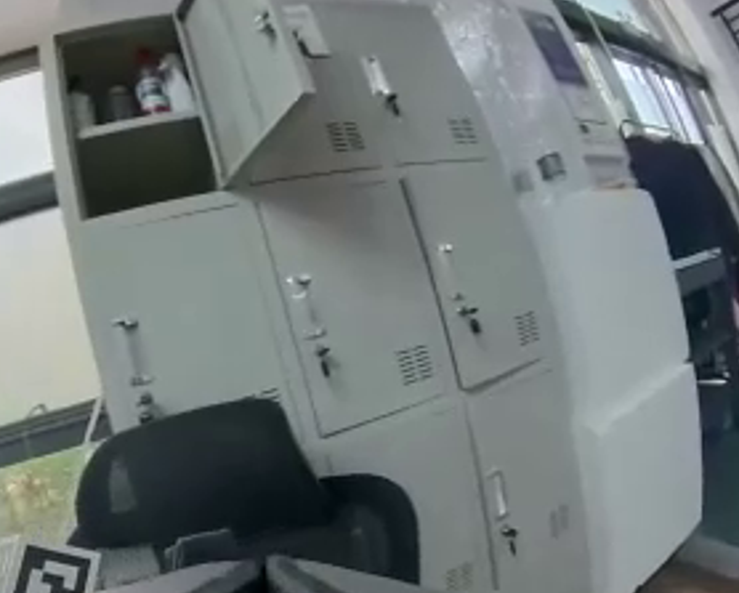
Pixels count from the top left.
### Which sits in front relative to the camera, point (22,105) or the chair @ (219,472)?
the chair @ (219,472)

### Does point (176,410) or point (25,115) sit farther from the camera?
point (25,115)

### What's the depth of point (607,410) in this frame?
around 909mm

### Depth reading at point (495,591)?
around 753mm

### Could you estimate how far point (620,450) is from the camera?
around 885mm

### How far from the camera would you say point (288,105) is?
around 517mm

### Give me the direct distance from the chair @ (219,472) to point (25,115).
around 1667mm

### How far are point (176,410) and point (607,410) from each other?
around 938mm

